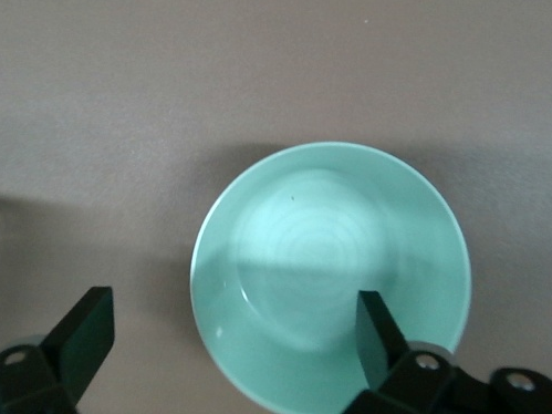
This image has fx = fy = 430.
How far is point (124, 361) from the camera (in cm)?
22.8
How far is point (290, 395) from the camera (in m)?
0.191
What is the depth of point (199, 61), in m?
0.233
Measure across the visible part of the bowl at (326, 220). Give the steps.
True size ≈ 12.4 cm
Opposite edges: (202, 339), (447, 207)
Apparent size = √((447 - 202)² + (339 - 207)²) = 278 px
